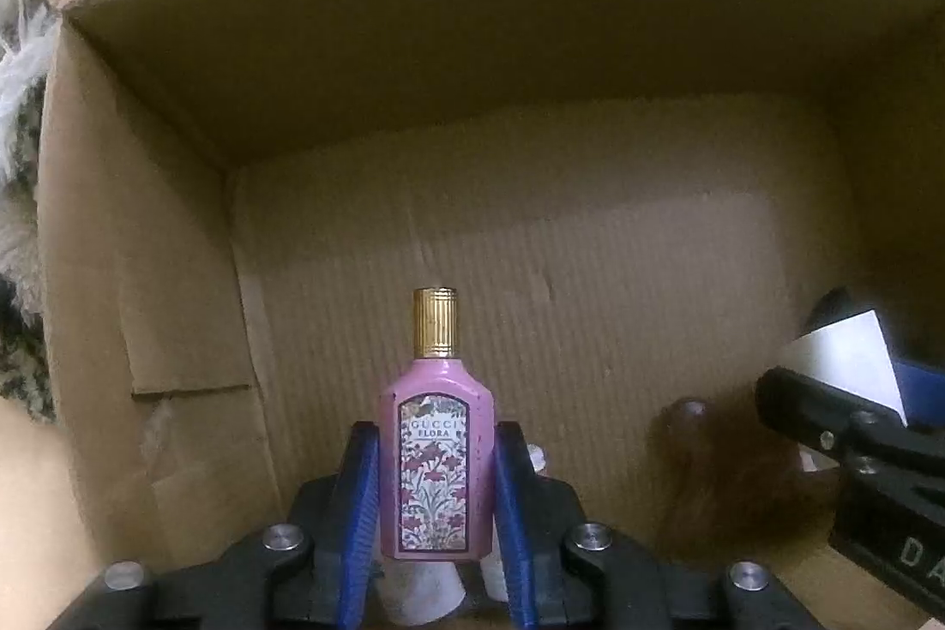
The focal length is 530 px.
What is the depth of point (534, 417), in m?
0.174
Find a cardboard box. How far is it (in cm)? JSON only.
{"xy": [141, 263], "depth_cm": 10.9}
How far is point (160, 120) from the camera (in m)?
0.128
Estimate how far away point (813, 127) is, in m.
0.190
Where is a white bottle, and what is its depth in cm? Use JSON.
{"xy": [424, 597], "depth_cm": 14.3}
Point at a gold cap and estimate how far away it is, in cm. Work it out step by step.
Position in the image: (436, 321)
Endpoints: (435, 287), (435, 358)
Size in the image = 358 − 287 = 71 px
Real size ≈ 1.6 cm
Distance from the camera = focal length × real size / size in the image = 530 × 1.6 / 71 = 11.9 cm
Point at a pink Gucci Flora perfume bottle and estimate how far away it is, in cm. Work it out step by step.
Position in the image: (436, 470)
Endpoints: (381, 424), (496, 427)
Size in the image = √((496 − 381)² + (427 − 424)²) = 115 px
Real size ≈ 2.4 cm
Distance from the camera = focal length × real size / size in the image = 530 × 2.4 / 115 = 11.1 cm
